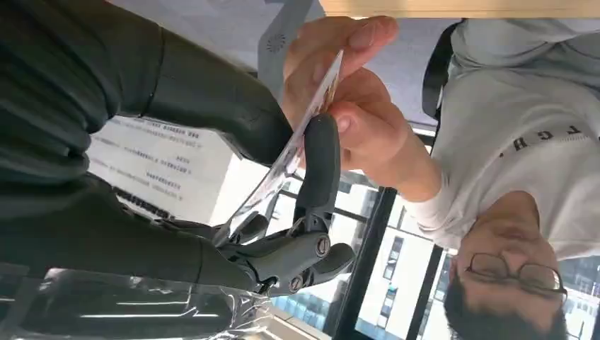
Give the depth of the point at column 264, row 64 relative to the camera. Roughly 1324 mm from the viewpoint.
In terms of distance from the camera, does the point at column 475, row 97 exceed the point at column 562, row 109? Write 1 for yes and 0 for no. 1
Report the depth value at the point at column 540, row 173. Roughly 606 mm.
What distance separates the point at column 541, row 164 from the camera? Looks like 606 mm.
What is the distance between the camera and the point at column 365, row 275? The depth is 3192 mm.
In this picture, how far from the camera is the point at column 352, row 232? About 3627 mm from the camera.
